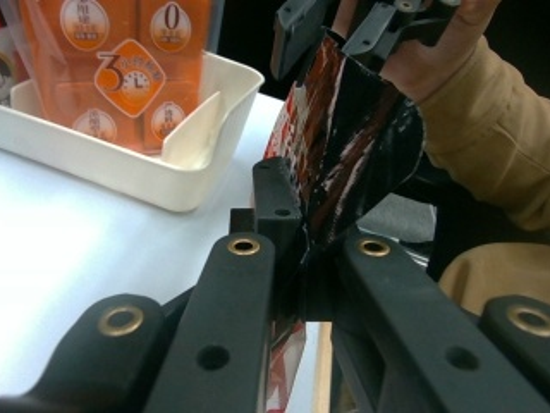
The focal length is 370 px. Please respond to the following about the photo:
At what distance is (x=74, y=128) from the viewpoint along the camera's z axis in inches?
11.27

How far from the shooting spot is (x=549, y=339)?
5.6cm

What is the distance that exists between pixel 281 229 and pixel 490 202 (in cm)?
37.2

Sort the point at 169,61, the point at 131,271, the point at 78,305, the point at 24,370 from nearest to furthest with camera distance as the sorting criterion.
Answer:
1. the point at 24,370
2. the point at 78,305
3. the point at 131,271
4. the point at 169,61

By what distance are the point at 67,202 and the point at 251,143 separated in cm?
21.2

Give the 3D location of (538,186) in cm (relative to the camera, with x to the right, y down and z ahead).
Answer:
(23.9, -1.8, 34.5)

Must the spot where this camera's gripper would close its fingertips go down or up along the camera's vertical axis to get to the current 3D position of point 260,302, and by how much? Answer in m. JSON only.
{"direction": "down", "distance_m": 0.020}

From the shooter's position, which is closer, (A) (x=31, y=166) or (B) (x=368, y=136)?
(B) (x=368, y=136)

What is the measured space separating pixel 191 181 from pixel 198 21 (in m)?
0.14

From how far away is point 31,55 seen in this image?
25.1cm

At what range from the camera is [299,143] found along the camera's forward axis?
10.9 centimetres

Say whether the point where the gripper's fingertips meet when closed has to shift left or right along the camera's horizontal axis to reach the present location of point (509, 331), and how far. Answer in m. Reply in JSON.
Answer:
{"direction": "right", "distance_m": 0.035}

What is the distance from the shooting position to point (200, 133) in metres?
0.35

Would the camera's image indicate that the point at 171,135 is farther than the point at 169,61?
No

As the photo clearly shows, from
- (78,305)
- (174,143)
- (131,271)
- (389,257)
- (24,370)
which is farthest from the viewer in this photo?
(174,143)

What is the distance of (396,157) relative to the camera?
0.08 meters

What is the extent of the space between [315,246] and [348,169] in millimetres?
19

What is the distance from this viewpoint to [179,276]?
263 millimetres

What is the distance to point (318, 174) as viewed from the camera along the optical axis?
0.09 metres

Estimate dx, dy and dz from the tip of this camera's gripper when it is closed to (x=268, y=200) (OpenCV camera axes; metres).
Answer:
(-0.002, 0.003, -0.008)

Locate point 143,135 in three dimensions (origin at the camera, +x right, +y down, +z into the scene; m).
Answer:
(-0.116, -0.063, 0.324)

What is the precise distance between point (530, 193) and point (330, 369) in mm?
256

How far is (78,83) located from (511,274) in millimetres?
366

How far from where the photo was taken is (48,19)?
24.5 centimetres

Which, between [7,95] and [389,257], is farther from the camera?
[7,95]

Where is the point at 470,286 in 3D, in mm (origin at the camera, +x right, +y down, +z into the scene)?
(151, 62, 293)

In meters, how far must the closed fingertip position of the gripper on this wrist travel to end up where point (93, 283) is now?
0.18
